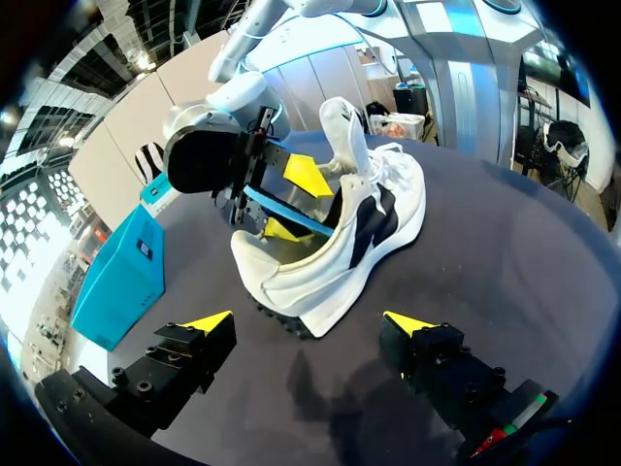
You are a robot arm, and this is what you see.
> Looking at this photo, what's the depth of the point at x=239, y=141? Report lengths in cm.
approximately 18.1 centimeters
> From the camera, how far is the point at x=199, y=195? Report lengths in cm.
approximately 67.3 centimeters
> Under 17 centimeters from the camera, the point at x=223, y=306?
no
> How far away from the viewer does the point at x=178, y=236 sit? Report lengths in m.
approximately 0.509 meters
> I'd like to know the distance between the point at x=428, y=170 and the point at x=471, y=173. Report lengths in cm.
approximately 8.6 centimeters
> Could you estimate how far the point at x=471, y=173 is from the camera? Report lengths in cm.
approximately 26.9 centimeters
